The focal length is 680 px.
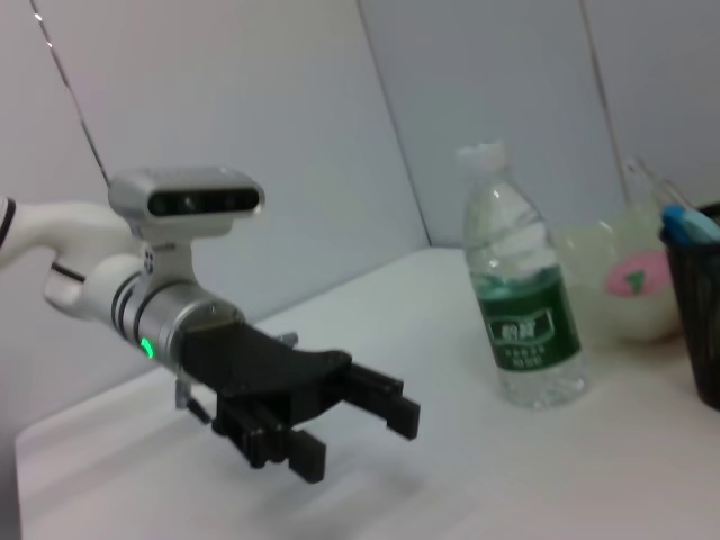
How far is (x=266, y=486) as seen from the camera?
18.70 inches

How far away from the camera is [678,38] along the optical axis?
1.858 feet

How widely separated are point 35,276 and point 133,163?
0.573ft

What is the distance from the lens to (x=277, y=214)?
3.047 ft

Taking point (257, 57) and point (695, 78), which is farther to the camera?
point (257, 57)

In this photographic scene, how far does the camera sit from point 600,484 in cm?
36.4

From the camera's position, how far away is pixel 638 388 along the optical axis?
44.7 centimetres

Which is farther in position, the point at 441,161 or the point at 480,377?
the point at 441,161

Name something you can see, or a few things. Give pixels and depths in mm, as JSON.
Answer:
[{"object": "bottle", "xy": [524, 298], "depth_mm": 436}, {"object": "pen holder", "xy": [702, 314], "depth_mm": 377}]

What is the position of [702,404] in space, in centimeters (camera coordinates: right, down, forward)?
(19.8, 7.8, 40.6)

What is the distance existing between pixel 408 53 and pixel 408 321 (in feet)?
1.237

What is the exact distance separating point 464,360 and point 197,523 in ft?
0.815

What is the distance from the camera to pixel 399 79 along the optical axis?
93.5 cm

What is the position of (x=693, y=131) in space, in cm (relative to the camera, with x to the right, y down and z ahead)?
(27.8, -12.0, 58.7)

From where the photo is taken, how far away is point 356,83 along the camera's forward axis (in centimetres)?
96.3

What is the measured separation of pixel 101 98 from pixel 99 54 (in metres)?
0.051

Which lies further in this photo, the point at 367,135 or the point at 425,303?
the point at 367,135

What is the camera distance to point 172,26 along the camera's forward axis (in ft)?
2.781
